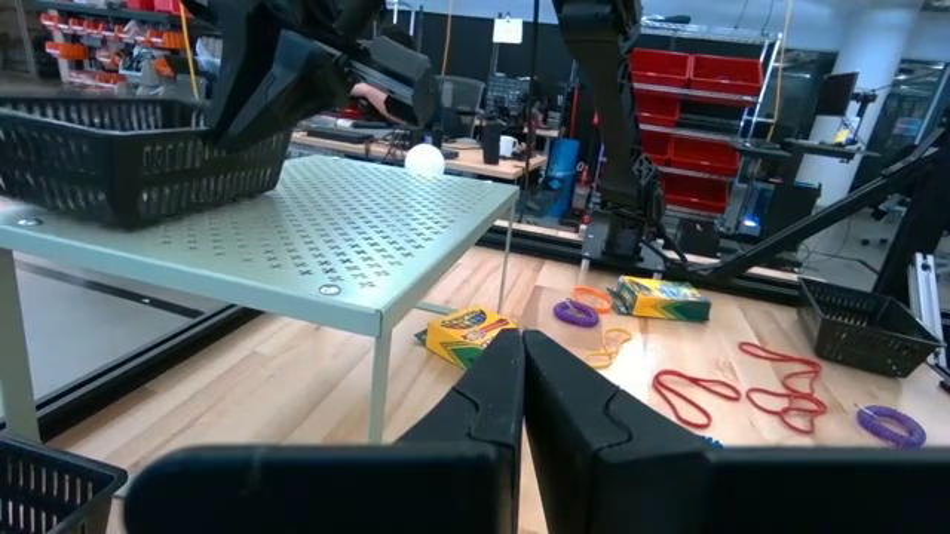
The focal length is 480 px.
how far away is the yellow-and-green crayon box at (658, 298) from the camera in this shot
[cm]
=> 59.0 cm.
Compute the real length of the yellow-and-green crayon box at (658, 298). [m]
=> 0.108 m.
